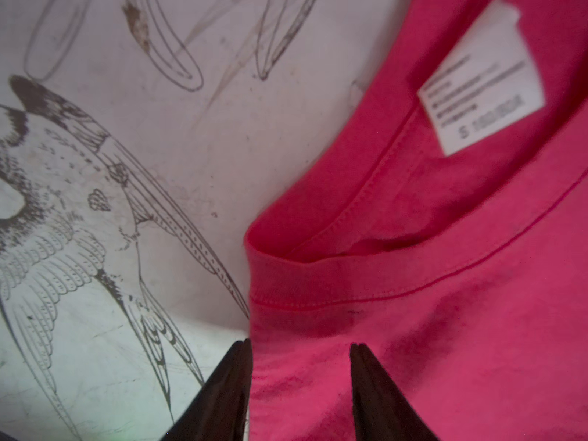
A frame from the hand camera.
(1) Based on the hand-eye camera, up or down to aim at the light pink t-shirt seen at (483, 261)?
A: up B: down
Solution: A
(2) How much left-right adjustment before the fingers are lined up with the light pink t-shirt seen at (483, 261)?
A: 6.5 cm to the left B: 6.5 cm to the right
Solution: B
(3) Distance from the jaw tips to the light pink t-shirt seen at (483, 261) along the approach axis in cm?
Solution: 0.9 cm
